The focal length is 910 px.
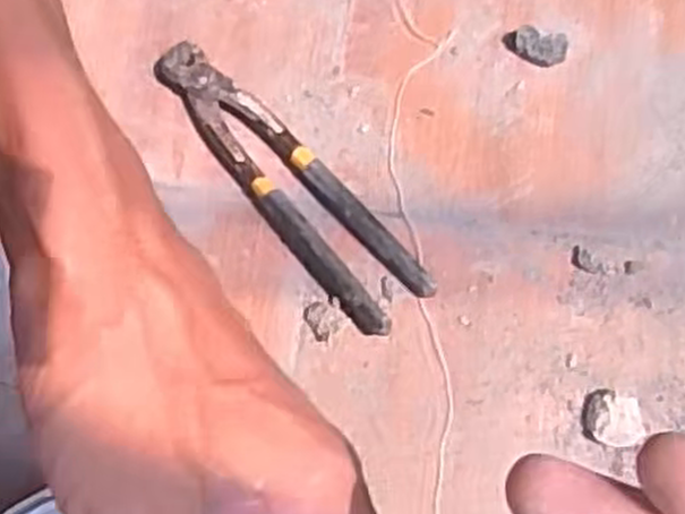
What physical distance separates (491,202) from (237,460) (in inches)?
15.00

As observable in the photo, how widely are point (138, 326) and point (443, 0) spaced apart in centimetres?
45.1

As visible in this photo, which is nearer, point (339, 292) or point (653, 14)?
point (339, 292)

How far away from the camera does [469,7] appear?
603 millimetres

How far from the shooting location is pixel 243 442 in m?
0.220

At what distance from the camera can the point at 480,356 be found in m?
0.543

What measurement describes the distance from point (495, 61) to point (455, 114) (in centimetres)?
4.6

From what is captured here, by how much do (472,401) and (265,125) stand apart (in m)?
0.213

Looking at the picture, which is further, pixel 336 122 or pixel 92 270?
pixel 336 122

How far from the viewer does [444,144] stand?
0.582 m

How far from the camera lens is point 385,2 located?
0.608 metres

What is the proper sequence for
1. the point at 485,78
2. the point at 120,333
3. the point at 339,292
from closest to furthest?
the point at 120,333, the point at 339,292, the point at 485,78

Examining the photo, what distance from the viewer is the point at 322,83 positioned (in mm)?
593

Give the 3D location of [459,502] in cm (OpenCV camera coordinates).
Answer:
(6.7, 14.1, 52.0)

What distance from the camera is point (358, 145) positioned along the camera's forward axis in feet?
1.913

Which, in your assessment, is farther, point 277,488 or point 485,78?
point 485,78

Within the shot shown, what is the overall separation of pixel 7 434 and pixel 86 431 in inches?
14.00

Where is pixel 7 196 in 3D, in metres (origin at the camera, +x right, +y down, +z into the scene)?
(-0.080, -0.015, 0.217)

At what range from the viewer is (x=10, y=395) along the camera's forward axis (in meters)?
0.532

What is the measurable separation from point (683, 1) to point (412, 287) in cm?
27.0

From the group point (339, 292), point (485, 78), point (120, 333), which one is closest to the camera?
point (120, 333)

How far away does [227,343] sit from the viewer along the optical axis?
227 millimetres

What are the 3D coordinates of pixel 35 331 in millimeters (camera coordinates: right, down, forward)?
(-72, 17, 213)
